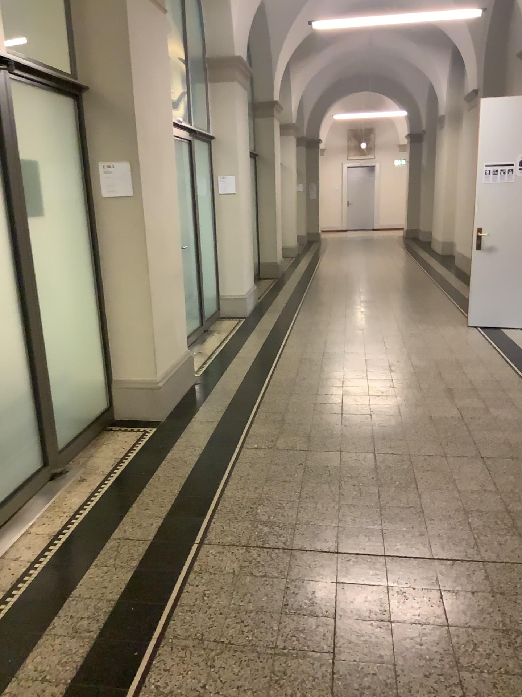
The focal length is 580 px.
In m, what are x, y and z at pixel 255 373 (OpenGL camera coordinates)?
(-0.04, -0.28, -4.94)

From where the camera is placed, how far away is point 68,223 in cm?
347

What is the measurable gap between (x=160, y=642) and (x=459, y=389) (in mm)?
3129

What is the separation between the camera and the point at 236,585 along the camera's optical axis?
231 centimetres

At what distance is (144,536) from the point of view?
266 centimetres

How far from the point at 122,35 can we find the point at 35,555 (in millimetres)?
2991

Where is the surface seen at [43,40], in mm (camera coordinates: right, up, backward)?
(-1353, 1874, -3611)

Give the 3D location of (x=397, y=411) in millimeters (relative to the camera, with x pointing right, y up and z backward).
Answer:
(959, -491, -4039)

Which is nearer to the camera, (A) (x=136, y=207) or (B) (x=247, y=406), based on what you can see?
(A) (x=136, y=207)

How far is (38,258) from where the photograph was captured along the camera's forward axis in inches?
122

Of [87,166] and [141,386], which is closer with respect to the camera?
[87,166]

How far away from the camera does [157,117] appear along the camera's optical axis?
3746 mm

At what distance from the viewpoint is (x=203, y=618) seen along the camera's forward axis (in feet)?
7.00

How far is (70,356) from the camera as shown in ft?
11.6

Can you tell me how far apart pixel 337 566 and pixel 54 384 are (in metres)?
1.87

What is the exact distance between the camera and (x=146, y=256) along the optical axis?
384cm

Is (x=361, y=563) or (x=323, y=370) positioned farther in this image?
(x=323, y=370)

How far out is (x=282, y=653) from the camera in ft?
6.41

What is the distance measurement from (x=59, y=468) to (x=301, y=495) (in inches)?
54.6

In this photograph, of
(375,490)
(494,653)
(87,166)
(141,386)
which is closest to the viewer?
(494,653)

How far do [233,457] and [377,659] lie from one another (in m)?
1.65

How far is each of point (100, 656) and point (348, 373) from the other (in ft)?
10.7

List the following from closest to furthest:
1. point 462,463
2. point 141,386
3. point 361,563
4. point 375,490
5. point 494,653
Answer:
1. point 494,653
2. point 361,563
3. point 375,490
4. point 462,463
5. point 141,386
